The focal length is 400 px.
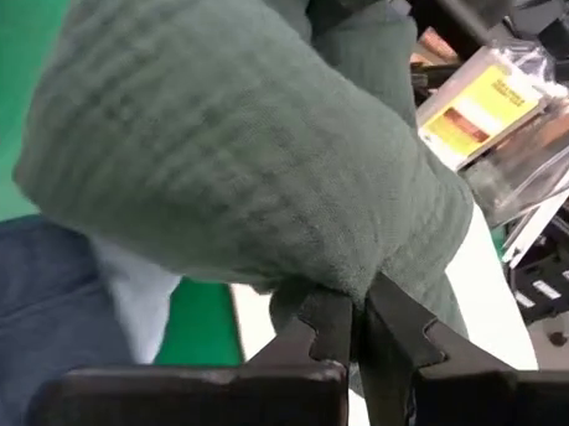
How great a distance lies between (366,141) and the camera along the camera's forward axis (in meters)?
0.097

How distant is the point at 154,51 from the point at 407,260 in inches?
3.26

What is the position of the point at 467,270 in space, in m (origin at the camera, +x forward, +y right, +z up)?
(0.380, 0.178, -0.056)

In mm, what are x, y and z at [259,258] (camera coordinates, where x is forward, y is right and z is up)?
(95, -6, -11)

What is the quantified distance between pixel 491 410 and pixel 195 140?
7.8 cm

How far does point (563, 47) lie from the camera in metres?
0.363

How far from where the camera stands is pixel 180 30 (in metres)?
0.093

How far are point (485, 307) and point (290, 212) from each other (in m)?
0.348

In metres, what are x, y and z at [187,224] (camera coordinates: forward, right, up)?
(0.099, -0.023, -0.003)

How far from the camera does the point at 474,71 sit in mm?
375

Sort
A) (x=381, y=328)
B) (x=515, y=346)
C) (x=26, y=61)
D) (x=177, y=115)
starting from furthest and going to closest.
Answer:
1. (x=515, y=346)
2. (x=26, y=61)
3. (x=177, y=115)
4. (x=381, y=328)

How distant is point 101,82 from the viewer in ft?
0.311

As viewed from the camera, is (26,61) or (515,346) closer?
(26,61)

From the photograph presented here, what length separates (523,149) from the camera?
0.423 meters

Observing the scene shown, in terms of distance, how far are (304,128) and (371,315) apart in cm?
4.4

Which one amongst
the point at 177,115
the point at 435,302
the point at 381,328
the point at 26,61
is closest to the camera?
the point at 381,328

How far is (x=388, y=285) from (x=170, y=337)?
0.605 ft

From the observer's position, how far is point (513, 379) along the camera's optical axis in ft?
0.110

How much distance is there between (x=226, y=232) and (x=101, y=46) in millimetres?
52

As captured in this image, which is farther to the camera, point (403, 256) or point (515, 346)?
point (515, 346)

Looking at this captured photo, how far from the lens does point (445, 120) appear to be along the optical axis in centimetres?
41.2

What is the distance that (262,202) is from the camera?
3.57 inches
